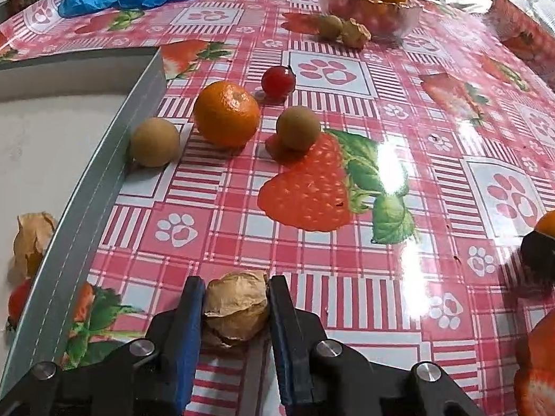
The camera is separated from the large orange at [226, 113] by 16.5 cm.
Along the camera's viewing axis, the white tray is 19.0 cm out.
The range from the camera to the small red fruit at [279, 80] is 20.7 cm.
A gripper closing on the small red fruit at [279, 80] needs an opening of about 2.3 cm.
A gripper closing on the large orange at [226, 113] needs an opening of about 3.7 cm.
